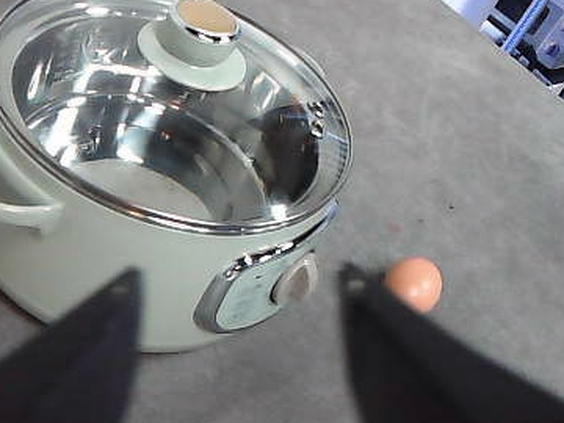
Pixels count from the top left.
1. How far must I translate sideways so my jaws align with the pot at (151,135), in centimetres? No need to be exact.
Taken left-right from the claw, the pot at (151,135) is located 7 centimetres to the left.
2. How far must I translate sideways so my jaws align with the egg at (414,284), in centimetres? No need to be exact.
Taken left-right from the claw, the egg at (414,284) is located 13 centimetres to the right.
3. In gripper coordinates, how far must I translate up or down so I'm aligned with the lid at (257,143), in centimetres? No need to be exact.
The gripper's vertical error to the lid at (257,143), expressed in its own frame, is 12 centimetres down.
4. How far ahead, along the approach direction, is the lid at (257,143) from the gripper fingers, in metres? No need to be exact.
The remaining forward travel before the fingers are even with the lid at (257,143) is 0.39 metres.
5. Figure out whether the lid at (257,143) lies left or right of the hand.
Aligning the TCP with the lid at (257,143) requires a shift to the right.
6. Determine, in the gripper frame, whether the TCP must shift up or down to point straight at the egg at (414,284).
To aim directly at the egg at (414,284), the end effector must shift, in its own frame, down.
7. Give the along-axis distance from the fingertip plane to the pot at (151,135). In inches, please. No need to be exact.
The fingertips would draw level with the pot at (151,135) after a forward move of 16 inches.
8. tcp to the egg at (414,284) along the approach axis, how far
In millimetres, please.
Counting only the direction the gripper points, the egg at (414,284) is ahead of the jaw tips by 358 millimetres.
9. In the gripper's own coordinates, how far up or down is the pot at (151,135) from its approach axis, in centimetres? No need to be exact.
The gripper's vertical error to the pot at (151,135), expressed in its own frame, is 12 centimetres down.
